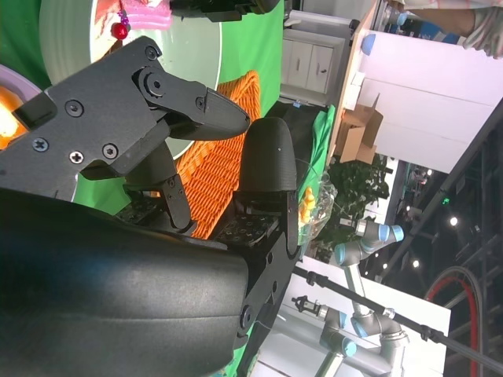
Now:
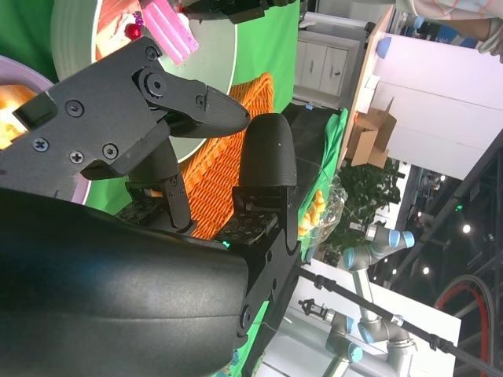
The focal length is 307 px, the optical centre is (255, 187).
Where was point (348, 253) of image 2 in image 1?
[339, 249]
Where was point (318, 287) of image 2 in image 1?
[311, 284]
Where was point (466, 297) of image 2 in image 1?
[455, 288]
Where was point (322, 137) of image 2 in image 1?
[310, 135]
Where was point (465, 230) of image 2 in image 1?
[452, 223]
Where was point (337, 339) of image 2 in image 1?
[331, 335]
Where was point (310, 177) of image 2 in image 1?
[300, 174]
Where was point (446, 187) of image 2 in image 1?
[432, 181]
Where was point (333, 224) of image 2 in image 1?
[324, 220]
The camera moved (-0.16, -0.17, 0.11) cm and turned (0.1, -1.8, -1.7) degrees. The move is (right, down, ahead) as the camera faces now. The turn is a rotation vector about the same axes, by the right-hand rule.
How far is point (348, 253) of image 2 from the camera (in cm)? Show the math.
In image 1: (339, 249)
Lens distortion: small
With the camera's turn undone = (339, 249) rotated by (-0.1, 1.8, 1.7) degrees = (348, 253)
Shift in x = 348 - 348 = 0 px, too small to triangulate
Depth ~ 166.5 cm
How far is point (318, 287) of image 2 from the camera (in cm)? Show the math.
In image 1: (311, 284)
Lens distortion: small
With the camera's turn undone = (311, 284) rotated by (-0.1, 1.8, 1.7) degrees = (318, 287)
Shift in x = 318 - 318 = 0 px, too small to triangulate
Depth ~ 92.1 cm
